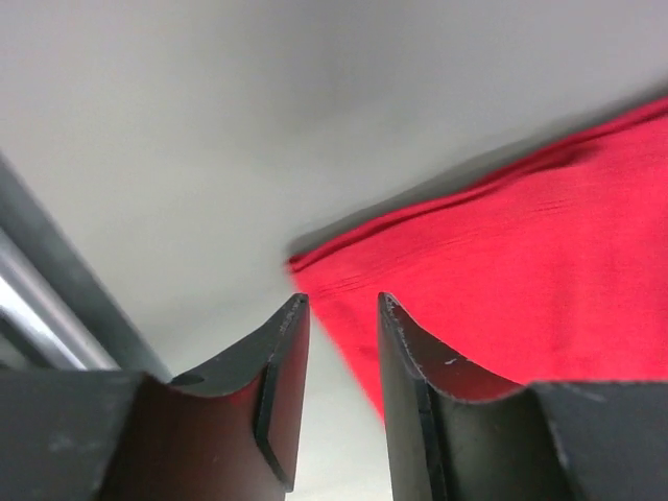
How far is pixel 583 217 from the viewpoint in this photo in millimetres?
207

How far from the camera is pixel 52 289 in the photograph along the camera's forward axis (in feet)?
0.657

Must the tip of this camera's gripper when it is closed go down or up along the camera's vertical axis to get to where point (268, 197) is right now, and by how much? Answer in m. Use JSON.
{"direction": "up", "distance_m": 0.043}

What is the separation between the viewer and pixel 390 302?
0.436 ft

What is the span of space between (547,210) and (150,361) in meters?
0.230

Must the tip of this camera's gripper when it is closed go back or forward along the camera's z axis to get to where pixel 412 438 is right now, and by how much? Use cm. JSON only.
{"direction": "back", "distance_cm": 8.5}

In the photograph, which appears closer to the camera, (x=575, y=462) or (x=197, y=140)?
(x=575, y=462)

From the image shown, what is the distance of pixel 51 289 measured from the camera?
199mm

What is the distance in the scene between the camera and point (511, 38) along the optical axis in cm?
16.1

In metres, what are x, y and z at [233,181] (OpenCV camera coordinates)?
(-0.047, -0.031, 0.180)

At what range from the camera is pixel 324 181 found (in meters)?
0.184

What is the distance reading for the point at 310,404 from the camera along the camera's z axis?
26.4 cm

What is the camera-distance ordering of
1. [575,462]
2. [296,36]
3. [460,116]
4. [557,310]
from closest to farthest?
1. [575,462]
2. [296,36]
3. [460,116]
4. [557,310]

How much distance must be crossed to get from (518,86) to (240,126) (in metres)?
0.118

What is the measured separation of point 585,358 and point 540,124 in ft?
0.523

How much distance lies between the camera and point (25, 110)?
0.157 meters

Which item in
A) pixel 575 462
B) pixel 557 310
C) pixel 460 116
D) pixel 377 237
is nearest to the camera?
pixel 575 462

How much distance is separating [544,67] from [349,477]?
304 millimetres

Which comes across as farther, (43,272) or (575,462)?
(43,272)

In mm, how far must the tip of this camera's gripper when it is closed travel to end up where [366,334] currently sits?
87

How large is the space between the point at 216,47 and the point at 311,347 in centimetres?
16.1

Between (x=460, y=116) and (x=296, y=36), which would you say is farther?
(x=460, y=116)

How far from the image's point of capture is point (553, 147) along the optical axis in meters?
0.185

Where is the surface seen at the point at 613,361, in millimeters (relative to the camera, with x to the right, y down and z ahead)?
(176, 71, 259)

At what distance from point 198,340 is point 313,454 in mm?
134

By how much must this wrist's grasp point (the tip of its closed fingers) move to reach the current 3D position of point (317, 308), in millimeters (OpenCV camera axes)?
(-12, 11, 67)

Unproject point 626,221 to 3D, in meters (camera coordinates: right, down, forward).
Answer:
(0.150, -0.015, 0.210)
